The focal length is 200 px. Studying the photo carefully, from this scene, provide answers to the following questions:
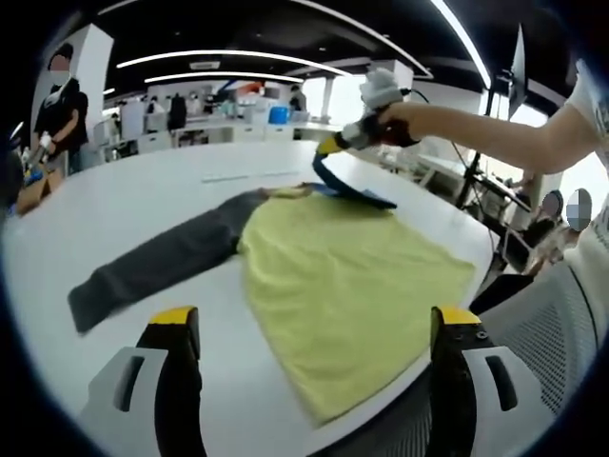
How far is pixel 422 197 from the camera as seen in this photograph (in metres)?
0.62

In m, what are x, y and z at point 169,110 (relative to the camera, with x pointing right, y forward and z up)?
(-1.530, 1.494, 1.215)

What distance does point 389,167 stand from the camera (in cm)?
330.6

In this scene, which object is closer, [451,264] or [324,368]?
[324,368]

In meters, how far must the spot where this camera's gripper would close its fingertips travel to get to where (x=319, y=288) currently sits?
0.12

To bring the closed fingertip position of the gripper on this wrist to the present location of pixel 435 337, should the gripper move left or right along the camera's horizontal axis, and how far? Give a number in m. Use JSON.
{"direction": "right", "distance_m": 0.069}

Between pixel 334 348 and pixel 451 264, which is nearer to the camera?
pixel 334 348

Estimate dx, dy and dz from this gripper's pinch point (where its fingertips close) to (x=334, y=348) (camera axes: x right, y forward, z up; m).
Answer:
(0.023, 0.048, -0.072)

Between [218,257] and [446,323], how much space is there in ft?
0.89

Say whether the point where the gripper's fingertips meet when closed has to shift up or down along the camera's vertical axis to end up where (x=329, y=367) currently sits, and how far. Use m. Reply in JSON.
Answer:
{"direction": "down", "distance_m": 0.082}

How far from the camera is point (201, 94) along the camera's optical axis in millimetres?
4368

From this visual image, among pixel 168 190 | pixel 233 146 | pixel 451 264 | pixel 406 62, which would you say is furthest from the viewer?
pixel 406 62

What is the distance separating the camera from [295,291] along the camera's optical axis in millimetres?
229

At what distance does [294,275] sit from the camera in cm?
25.0

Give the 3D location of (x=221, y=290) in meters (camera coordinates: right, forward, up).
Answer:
(-0.109, 0.213, -0.078)

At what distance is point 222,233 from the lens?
0.999 ft

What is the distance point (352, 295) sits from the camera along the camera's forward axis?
0.774 feet

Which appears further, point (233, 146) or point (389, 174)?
point (233, 146)

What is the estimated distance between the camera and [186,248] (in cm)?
26.2

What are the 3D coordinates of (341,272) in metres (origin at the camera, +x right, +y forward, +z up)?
(0.038, 0.268, -0.065)

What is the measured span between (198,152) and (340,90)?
577.5cm

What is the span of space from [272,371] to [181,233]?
0.854 feet

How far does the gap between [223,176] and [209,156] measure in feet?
0.96

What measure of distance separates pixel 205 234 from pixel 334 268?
211mm

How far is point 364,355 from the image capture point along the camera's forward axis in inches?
6.56

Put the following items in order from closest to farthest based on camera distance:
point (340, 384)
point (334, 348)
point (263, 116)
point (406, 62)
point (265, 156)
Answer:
point (340, 384), point (334, 348), point (265, 156), point (263, 116), point (406, 62)

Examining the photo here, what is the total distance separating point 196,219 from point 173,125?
208.1cm
